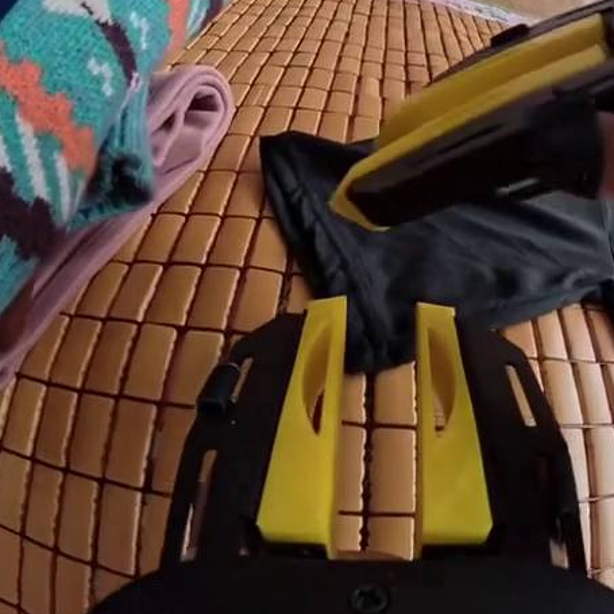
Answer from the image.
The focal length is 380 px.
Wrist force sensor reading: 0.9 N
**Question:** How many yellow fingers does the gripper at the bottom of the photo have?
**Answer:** Two

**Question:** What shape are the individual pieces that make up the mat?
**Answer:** Small rectangles with rounded edges

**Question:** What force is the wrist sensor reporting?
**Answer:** The wrist sensor is reporting a force of 0.9 N.

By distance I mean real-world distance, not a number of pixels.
**Question:** Please compute the straight-line distance between pixel <82, 251> and pixel <250, 72>.
**Answer:** 0.234 metres

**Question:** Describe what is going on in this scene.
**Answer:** A gripper with yellow fingers and a black body points at a dark piece of cloth lying on a tan mat made of small tiles. A second yellow and black gripper reaches in from the right over the cloth. On the left are a folded pink cloth and a colorful patterned knit item.

